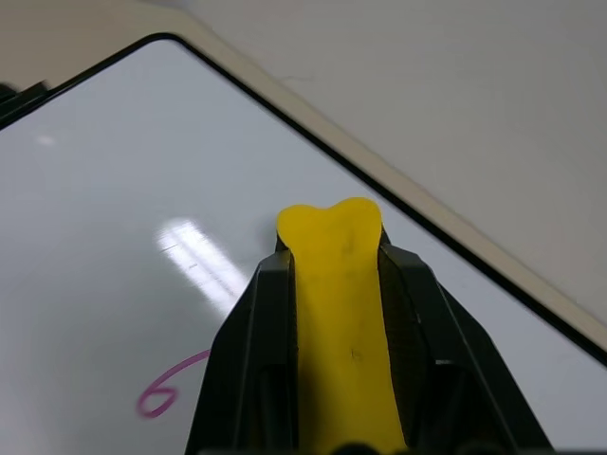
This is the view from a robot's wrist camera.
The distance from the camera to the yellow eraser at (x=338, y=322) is 9.2 cm.
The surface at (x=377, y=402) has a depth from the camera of 8.4 cm.
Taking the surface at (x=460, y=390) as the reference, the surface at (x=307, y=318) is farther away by 3.0 cm.
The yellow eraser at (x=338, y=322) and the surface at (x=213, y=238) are 6.7 cm apart.
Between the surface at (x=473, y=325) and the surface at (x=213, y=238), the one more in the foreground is the surface at (x=473, y=325).
